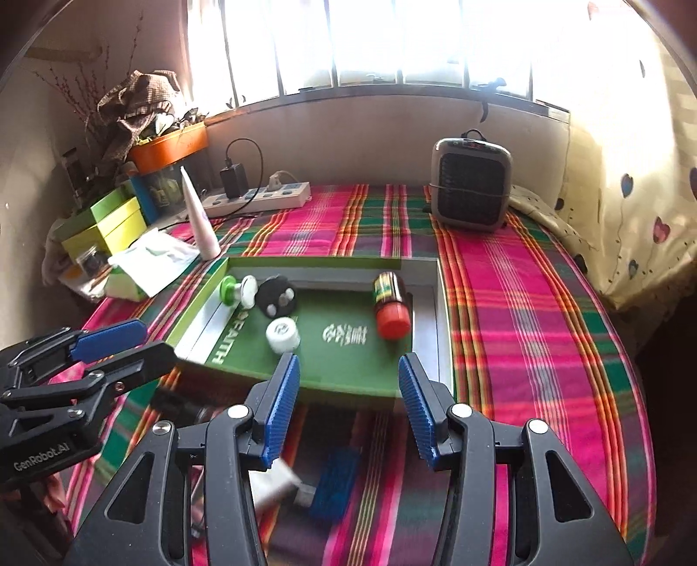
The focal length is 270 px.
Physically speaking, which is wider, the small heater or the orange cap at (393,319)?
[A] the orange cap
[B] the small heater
B
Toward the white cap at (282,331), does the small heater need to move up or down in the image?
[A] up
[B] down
B
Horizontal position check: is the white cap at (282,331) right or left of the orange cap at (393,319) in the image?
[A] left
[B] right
A
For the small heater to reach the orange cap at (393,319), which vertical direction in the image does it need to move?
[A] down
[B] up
A
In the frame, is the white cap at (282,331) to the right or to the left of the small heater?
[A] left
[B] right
A
